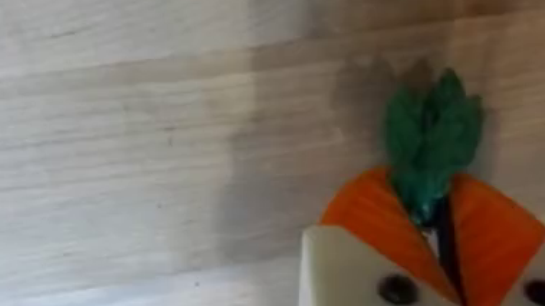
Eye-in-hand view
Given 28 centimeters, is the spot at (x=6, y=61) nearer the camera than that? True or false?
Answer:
True.
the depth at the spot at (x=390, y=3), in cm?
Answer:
18.0 centimeters.
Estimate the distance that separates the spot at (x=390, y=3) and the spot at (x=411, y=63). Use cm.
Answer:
2.4 centimeters.
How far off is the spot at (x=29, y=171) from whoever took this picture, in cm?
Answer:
19.2 centimeters.
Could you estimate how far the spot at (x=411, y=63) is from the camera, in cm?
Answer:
19.0 centimeters.
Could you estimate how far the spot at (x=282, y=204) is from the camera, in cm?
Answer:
21.0 centimeters.
